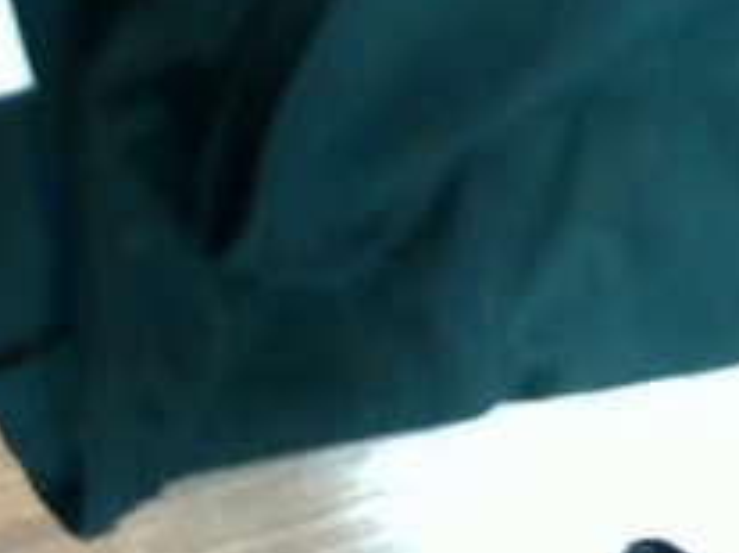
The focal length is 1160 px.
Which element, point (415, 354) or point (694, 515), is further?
point (694, 515)

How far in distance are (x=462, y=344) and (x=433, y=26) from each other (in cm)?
7.8

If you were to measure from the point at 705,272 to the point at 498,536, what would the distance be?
0.291ft

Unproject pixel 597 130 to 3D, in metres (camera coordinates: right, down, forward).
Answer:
(0.049, -0.033, 0.264)

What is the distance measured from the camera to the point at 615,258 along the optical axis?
277 mm

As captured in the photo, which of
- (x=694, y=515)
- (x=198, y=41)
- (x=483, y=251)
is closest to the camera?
(x=198, y=41)

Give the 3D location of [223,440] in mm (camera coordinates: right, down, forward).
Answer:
(-38, 41, 295)

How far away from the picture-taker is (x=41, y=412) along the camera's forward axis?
285 millimetres

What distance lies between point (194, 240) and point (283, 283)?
0.024 metres

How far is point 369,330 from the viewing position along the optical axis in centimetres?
28.3

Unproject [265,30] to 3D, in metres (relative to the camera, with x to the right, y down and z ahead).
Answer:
(-0.023, -0.054, 0.250)

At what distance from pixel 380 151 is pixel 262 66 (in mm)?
33

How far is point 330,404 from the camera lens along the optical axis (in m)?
0.292

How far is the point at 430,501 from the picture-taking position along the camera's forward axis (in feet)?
1.016

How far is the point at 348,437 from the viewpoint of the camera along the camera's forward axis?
0.971ft

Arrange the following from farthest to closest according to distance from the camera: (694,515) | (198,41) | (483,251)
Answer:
1. (694,515)
2. (483,251)
3. (198,41)

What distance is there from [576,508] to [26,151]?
0.165 meters

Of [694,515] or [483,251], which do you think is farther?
[694,515]

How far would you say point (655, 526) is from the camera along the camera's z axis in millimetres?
315

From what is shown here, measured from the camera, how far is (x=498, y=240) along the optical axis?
0.899 ft

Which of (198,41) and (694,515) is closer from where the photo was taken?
(198,41)

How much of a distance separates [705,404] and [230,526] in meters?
0.123

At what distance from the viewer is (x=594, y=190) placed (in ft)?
0.885
